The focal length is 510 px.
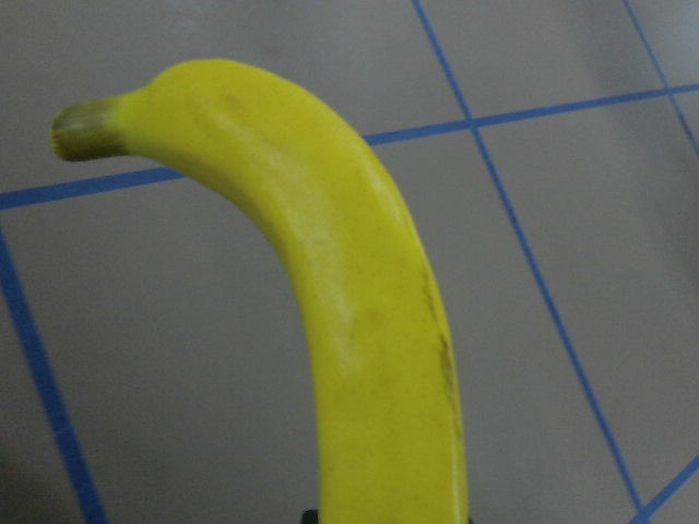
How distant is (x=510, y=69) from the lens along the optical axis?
1.777 feet

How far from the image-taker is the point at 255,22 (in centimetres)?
40.8

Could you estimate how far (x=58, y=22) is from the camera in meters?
0.336

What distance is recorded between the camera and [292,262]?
5.14 inches

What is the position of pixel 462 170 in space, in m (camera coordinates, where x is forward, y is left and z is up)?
(0.469, -0.105, 0.086)

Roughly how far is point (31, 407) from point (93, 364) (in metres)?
0.037

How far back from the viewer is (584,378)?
0.470 metres

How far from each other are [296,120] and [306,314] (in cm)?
5.3

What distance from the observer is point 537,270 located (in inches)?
18.90

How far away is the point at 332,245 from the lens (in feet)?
0.407

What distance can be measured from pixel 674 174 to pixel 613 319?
25.7 cm

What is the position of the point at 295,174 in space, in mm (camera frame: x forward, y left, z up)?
(131, 14, 23)

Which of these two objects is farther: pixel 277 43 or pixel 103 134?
pixel 277 43

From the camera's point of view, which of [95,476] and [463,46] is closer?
[95,476]

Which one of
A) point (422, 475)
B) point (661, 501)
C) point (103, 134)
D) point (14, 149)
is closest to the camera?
point (422, 475)

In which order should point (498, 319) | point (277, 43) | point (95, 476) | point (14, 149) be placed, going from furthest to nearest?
point (498, 319) > point (277, 43) > point (14, 149) > point (95, 476)

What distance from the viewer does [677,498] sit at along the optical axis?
0.488 meters

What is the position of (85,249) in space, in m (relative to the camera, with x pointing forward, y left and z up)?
(0.308, 0.160, 0.009)

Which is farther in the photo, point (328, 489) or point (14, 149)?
point (14, 149)

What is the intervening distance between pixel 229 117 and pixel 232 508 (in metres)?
0.256

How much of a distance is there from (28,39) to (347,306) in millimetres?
329

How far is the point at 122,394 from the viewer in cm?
29.7

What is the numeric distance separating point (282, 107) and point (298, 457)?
0.847 ft
